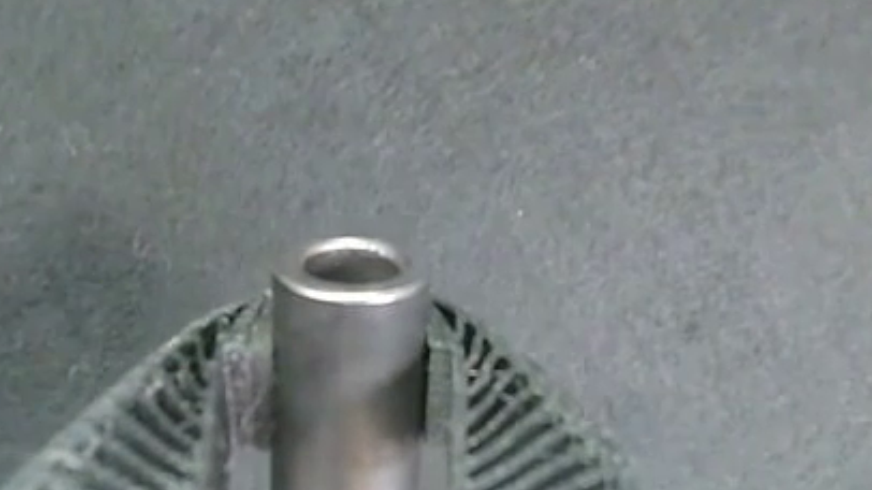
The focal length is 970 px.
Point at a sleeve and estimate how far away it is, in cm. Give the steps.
Location: (346, 422)
Edges: (271, 396), (423, 404)
Size in pixels = √((423 - 271)² + (404 - 396)²) = 152 px
Physical size ≈ 1.9 cm
Depth = focal length × physical size / size in pixels = 970 × 1.9 / 152 = 12.1 cm
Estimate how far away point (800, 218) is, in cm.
20.0
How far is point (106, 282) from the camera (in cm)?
16.8
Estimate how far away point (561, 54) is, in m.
0.190
